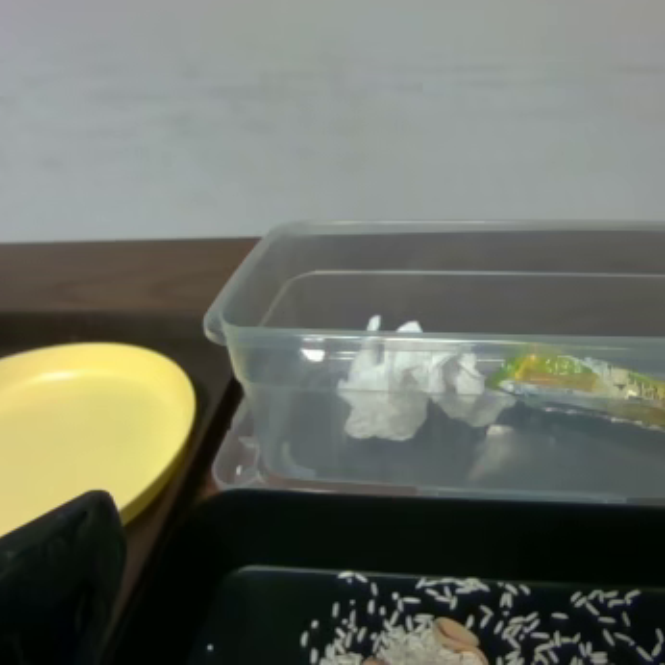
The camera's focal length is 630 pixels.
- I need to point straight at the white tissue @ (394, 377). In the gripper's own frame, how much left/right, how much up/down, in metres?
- left by 0.011 metres and down by 0.073 metres
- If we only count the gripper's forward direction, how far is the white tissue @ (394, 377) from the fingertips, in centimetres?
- 17.6 centimetres
